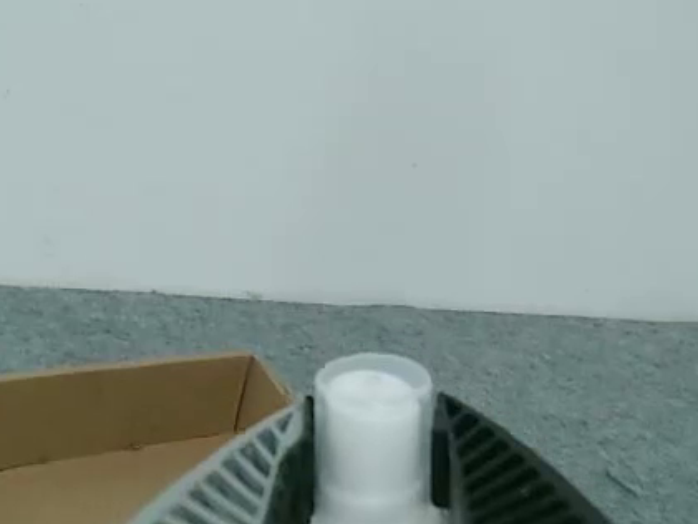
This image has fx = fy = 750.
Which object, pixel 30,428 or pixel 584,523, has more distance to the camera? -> Pixel 30,428
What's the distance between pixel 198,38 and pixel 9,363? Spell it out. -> Ten inches
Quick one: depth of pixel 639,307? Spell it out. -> Thirty-one inches
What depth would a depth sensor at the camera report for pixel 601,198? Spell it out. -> Twenty-seven inches
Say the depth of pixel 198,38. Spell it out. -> Twenty-one inches
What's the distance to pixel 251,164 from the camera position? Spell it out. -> Twenty-three inches
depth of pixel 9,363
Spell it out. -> Nineteen inches
